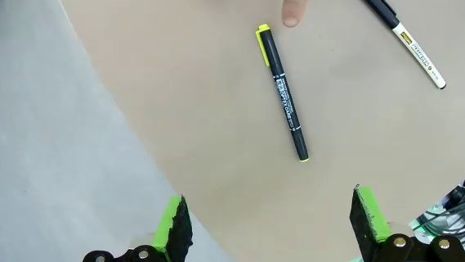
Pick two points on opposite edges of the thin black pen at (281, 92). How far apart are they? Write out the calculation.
True size ≈ 13.4 cm
Edge pixels: (260, 24), (304, 161)
Size in the image = √((304 - 260)² + (161 - 24)²) = 144 px
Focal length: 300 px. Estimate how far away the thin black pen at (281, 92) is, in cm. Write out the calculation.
Distance = focal length · true size / size in the image = 300 · 13.4 / 144 = 27.9 cm
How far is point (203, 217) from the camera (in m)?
0.29
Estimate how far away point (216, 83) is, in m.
0.27
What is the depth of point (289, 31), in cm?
26.6
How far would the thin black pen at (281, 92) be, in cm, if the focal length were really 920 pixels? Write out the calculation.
Distance = focal length · true size / size in the image = 920 · 13.4 / 144 = 85.6 cm
